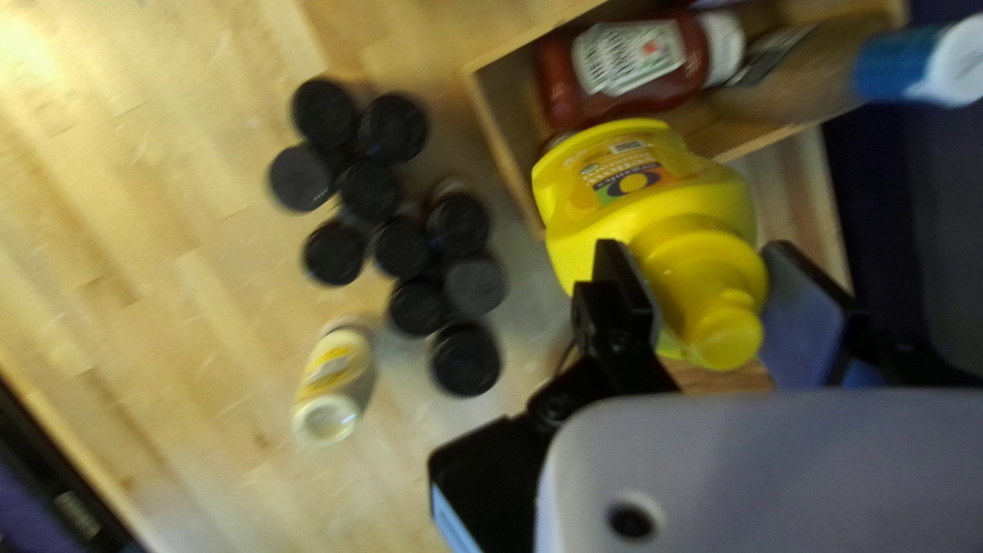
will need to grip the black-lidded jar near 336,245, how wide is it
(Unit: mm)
Somewhere near 42 mm.
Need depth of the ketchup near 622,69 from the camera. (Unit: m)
About 0.396 m from the camera.
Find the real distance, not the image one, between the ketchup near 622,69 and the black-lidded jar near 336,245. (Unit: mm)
Around 244 mm.
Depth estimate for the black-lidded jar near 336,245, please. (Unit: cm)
Roughly 37.6 cm from the viewpoint.
